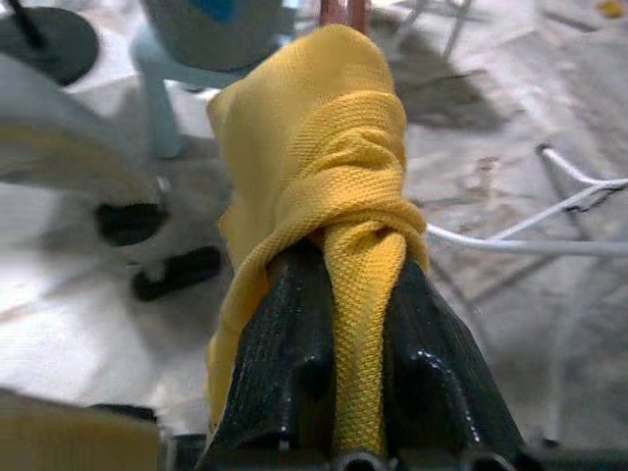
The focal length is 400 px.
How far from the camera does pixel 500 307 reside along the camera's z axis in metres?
0.900

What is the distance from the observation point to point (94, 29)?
42.38 inches

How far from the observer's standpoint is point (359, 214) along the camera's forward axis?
0.075 meters

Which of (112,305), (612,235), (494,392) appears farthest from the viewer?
(612,235)

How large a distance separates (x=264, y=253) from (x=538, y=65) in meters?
1.492

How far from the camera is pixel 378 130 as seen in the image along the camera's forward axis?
0.301ft

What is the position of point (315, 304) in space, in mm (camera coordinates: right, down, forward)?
(0, 11, 62)

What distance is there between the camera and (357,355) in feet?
0.203

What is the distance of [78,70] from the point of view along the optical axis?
1.009 m

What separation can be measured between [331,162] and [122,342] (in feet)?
2.750

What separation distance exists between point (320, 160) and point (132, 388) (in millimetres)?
812

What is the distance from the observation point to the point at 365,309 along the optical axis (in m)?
0.064

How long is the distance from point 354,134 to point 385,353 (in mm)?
48

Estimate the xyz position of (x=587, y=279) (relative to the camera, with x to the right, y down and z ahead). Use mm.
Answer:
(665, 118, 958)

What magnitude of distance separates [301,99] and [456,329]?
0.223ft

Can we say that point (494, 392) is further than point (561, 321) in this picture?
No

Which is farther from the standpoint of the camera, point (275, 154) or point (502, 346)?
point (502, 346)

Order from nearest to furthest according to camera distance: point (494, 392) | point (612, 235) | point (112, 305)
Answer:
point (494, 392)
point (112, 305)
point (612, 235)

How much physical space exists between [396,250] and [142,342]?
83.5cm

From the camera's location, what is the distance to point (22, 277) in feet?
2.686

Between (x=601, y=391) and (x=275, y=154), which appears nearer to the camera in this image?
(x=275, y=154)

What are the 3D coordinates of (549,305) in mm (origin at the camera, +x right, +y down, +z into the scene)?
(549, 174, 916)

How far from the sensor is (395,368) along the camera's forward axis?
5.7 cm
